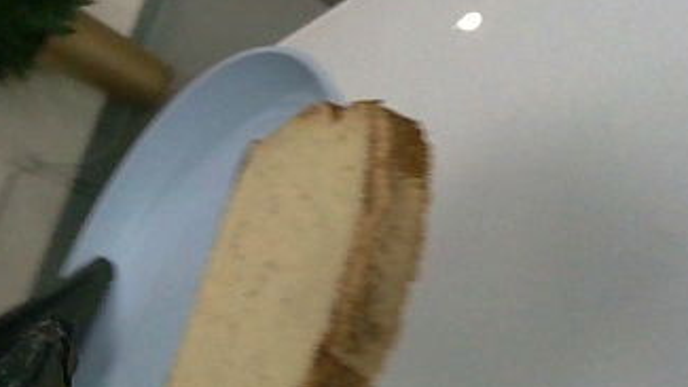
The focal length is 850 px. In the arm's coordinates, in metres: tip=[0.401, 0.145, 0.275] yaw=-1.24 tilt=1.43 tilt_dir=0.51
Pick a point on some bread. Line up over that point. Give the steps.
Bread: pixel (293, 299)
Spot straight below the gripper: below the picture
Error right in the picture ≈ -0.066 m
Error up in the picture ≈ 0.058 m
Picture right, in the arm's axes = (cos(yaw), sin(yaw)) = (cos(-1.24), sin(-1.24)) = (0.325, -0.946)
Picture up, in the arm's axes = (-sin(yaw), cos(yaw)) = (0.946, 0.325)
Move = error right * picture right + error up * picture up = -0.066 * (0.325, -0.946) + 0.058 * (0.946, 0.325) = (0.033, 0.081) m
Target = tip + move = (0.401, 0.145) + (0.033, 0.081) = (0.434, 0.226) m
Distance to move = sqrt(0.033^2 + 0.081^2) = 0.087 m
Lined up before the move (within 0.02 m)? 0.087 >= 0.02, so no
